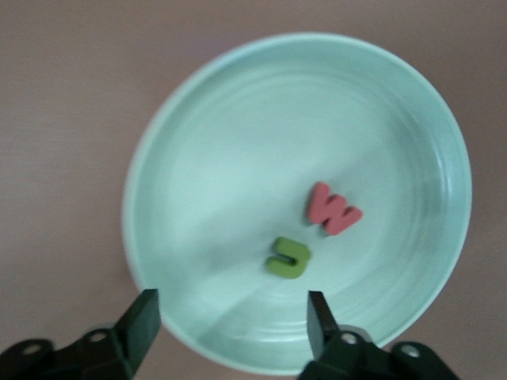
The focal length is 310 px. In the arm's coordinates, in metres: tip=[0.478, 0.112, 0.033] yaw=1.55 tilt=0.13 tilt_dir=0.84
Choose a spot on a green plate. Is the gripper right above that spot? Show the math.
Green plate: at (289, 112)
Spot straight below the gripper: (232, 274)
Error right in the image ≈ 0.036 m
Error up in the image ≈ 0.100 m
Image right, in the arm's axes = (cos(yaw), sin(yaw)) = (cos(1.55), sin(1.55)) = (0.021, 1.000)
Image up, in the arm's axes = (-sin(yaw), cos(yaw)) = (-1.000, 0.021)
Move = error right · image right + error up · image up = 0.036 · (0.021, 1.000) + 0.100 · (-1.000, 0.021) = (-0.099, 0.038) m
Goal = tip + move = (0.478, 0.112) + (-0.099, 0.038) = (0.379, 0.150) m
Length of the move = √((-0.099)² + 0.038²) = 0.106 m
Lined up (within 0.02 m)? 0.106 ≥ 0.02, so no
